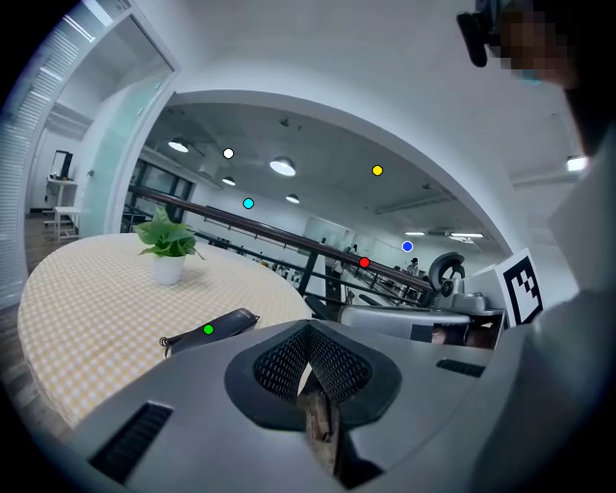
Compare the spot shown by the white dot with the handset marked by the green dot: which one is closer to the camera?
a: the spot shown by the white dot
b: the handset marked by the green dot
b

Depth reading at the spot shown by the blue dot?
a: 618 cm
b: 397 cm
a

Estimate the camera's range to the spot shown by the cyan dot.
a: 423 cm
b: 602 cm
b

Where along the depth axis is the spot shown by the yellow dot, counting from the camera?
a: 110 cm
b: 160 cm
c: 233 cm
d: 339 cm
d

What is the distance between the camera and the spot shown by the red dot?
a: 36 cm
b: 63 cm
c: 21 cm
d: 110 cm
d

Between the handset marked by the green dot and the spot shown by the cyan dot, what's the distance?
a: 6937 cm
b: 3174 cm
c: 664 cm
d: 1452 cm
c

